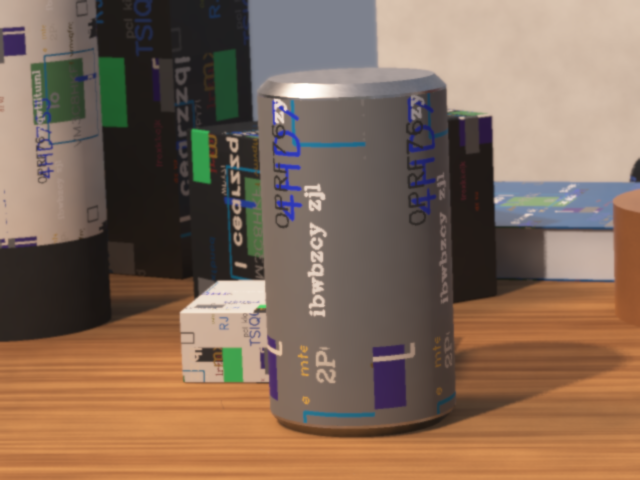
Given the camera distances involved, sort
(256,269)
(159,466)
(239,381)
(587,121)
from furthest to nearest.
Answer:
1. (587,121)
2. (256,269)
3. (239,381)
4. (159,466)

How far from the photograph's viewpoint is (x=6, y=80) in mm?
1014

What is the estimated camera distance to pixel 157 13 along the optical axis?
45.09 inches

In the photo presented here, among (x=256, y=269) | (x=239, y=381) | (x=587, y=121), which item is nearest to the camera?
(x=239, y=381)

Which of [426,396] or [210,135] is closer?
[426,396]

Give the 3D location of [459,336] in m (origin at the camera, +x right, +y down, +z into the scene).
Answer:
(0.057, 0.040, 1.006)

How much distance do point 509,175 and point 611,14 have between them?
0.554 ft

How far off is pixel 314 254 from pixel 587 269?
31.2cm

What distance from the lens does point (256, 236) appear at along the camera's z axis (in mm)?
1027

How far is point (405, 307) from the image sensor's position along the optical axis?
0.834m

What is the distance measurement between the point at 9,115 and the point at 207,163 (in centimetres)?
9.0

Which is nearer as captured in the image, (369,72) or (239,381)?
(369,72)

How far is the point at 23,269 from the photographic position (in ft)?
3.370

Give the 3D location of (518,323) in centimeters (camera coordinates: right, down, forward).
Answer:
(8.3, 3.5, 102.8)

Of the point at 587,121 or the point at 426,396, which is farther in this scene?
the point at 587,121

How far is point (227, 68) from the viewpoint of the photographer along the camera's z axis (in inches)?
46.54

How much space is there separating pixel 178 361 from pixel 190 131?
0.127m

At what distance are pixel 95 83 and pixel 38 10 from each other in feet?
0.158

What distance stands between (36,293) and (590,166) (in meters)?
1.200

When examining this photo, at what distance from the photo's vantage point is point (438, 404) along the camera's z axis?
84.9cm

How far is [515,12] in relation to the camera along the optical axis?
215.9cm

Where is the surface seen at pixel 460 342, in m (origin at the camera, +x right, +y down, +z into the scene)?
(0.057, 0.042, 0.994)

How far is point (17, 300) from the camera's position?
102.9cm
